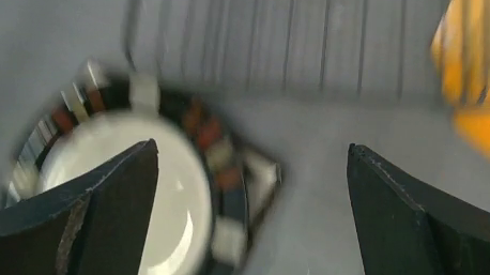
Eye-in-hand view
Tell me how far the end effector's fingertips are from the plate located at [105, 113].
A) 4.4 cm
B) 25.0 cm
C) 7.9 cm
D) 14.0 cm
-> B
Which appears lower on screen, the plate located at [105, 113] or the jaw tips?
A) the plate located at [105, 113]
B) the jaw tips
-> B
